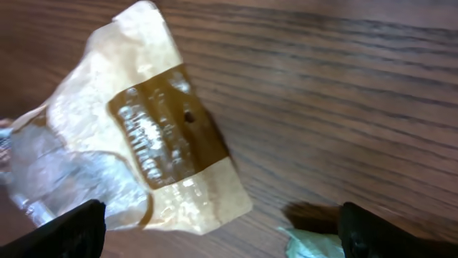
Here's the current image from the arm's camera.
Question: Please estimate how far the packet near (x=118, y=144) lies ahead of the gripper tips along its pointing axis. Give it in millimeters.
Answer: about 77 millimeters

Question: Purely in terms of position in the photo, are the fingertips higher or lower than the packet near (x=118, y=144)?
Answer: lower

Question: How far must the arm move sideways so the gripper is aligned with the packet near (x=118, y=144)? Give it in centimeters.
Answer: left 8.0 centimeters

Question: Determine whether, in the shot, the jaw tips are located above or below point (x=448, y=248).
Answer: above

